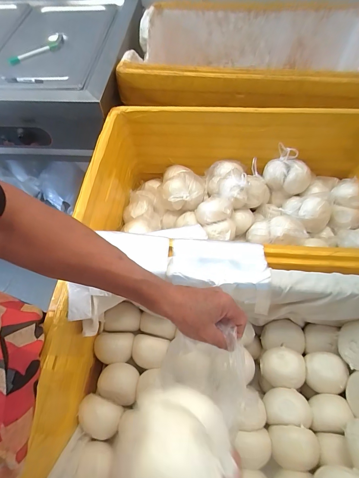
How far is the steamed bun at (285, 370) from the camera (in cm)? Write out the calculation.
Edges: (260, 368), (305, 368)
Physical size ≈ 9.8 cm
Size in the image = 305 - 260 = 45 px
Focal length ≈ 270 px
Distance from the camera = focal length * physical size / size in the image = 270 * 9.8 / 45 = 58.8 cm
